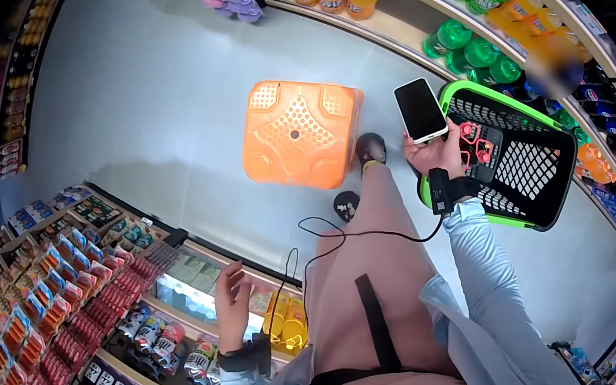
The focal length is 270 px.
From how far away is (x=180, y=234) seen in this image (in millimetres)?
1378

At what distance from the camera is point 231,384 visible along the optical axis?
1.068ft

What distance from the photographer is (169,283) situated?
1065 mm

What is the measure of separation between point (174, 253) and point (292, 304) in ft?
2.093

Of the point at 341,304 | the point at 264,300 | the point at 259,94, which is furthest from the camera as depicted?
the point at 264,300

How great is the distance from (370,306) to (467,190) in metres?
0.290

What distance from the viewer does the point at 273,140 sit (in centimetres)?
71.6

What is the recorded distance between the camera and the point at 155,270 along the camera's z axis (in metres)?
0.980

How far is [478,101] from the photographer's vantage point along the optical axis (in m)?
0.674

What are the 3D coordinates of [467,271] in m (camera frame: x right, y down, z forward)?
(0.232, 0.114, 0.327)

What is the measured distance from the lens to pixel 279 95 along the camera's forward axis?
0.680 meters

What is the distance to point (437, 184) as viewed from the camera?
368mm

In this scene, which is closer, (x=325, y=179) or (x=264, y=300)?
(x=325, y=179)

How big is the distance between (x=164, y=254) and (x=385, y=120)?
1.172 meters

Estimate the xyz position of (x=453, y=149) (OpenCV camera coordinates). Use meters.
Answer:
(0.246, -0.081, 0.408)

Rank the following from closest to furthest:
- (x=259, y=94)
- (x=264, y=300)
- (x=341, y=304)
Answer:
(x=341, y=304), (x=259, y=94), (x=264, y=300)

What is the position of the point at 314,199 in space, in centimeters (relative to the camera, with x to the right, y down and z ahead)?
(2.8, 3.1, 124.4)

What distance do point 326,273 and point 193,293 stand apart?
0.705 m

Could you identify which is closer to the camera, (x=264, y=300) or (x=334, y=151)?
(x=334, y=151)

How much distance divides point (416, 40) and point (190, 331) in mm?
1501

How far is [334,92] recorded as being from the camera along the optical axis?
0.666 metres

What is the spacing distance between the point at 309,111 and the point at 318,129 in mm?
55
